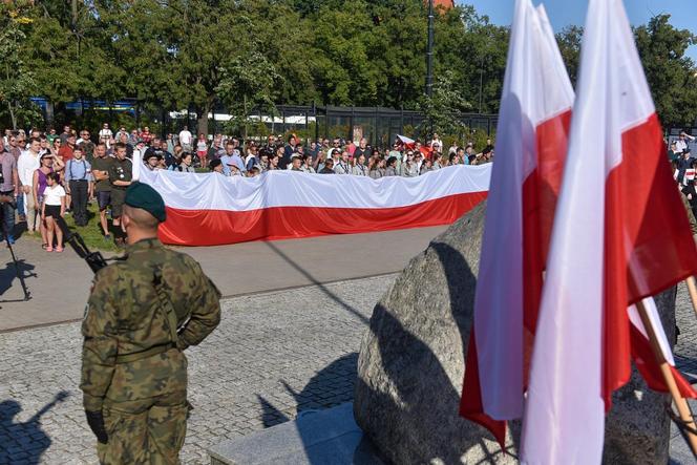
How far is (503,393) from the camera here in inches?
119

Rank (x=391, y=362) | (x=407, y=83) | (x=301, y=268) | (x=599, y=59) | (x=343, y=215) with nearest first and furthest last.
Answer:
(x=599, y=59)
(x=391, y=362)
(x=301, y=268)
(x=343, y=215)
(x=407, y=83)

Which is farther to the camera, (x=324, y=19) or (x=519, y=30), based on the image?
(x=324, y=19)

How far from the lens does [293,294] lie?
11.3 m

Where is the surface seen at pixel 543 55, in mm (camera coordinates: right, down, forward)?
(797, -726, 3211)

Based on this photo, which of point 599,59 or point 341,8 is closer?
point 599,59

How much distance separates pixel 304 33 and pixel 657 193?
44.3 metres

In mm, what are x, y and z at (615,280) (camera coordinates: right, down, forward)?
(909, 164, 2670)

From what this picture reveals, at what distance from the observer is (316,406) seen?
22.9ft

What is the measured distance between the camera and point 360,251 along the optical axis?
1512 centimetres

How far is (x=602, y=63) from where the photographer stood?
8.89ft

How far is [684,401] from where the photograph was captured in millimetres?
2928

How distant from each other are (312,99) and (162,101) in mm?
14376

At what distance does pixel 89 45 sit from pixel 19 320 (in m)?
31.3

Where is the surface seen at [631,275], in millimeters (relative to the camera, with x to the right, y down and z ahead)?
(1021, 155, 2832)

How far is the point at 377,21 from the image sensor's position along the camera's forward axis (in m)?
65.1

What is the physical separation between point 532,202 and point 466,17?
233 feet

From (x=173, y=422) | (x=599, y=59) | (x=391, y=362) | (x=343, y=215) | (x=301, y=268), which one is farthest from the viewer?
(x=343, y=215)

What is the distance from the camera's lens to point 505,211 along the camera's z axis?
3.05 meters

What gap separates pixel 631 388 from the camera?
178 inches

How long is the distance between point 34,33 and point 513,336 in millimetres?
37091

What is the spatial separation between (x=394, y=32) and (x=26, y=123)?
33162 mm

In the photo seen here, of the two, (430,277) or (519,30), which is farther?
(430,277)
